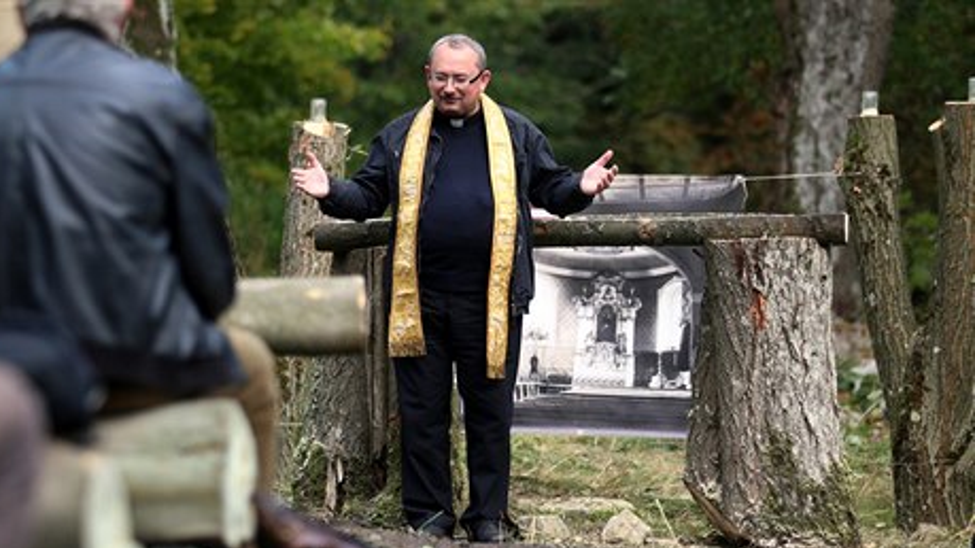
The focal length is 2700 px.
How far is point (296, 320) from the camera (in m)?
7.46
